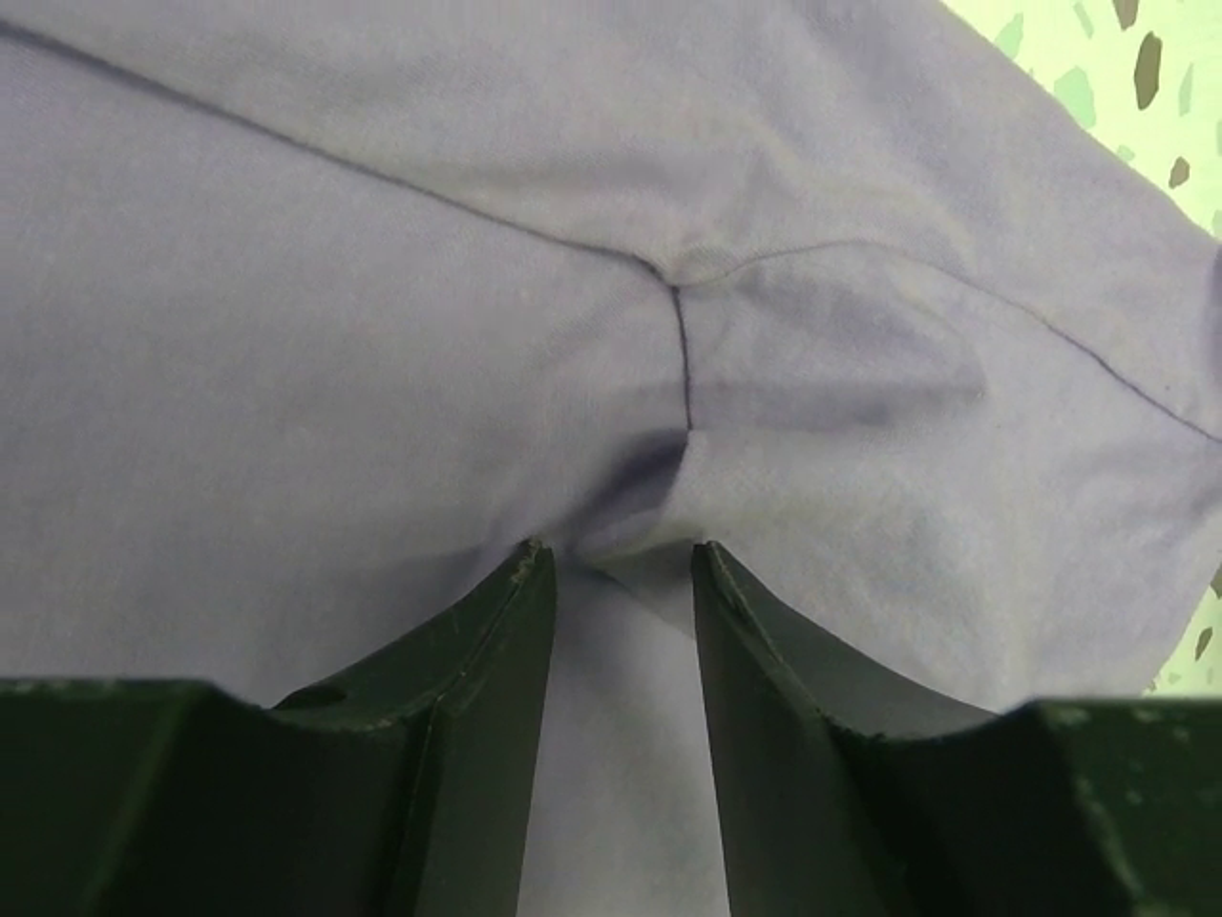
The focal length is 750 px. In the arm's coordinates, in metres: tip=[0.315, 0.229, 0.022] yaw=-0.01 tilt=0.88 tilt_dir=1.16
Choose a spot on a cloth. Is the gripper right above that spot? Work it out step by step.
Cloth: at (388, 291)
Going straight down, the gripper lands at: (614, 558)
Error right in the image ≈ -0.043 m
Error up in the image ≈ 0.051 m
Image right, in the arm's axes = (cos(yaw), sin(yaw)) = (cos(-0.01), sin(-0.01)) = (1.000, -0.010)
Image up, in the arm's axes = (-sin(yaw), cos(yaw)) = (0.010, 1.000)
Move = error right * image right + error up * image up = -0.043 * (1.000, -0.010) + 0.051 * (0.010, 1.000) = (-0.042, 0.051) m
New position = tip + move = (0.315, 0.229) + (-0.042, 0.051) = (0.273, 0.280) m
Distance to move = sqrt((-0.042)^2 + 0.051^2) = 0.066 m
Lined up (within 0.02 m)? 0.066 >= 0.02, so no
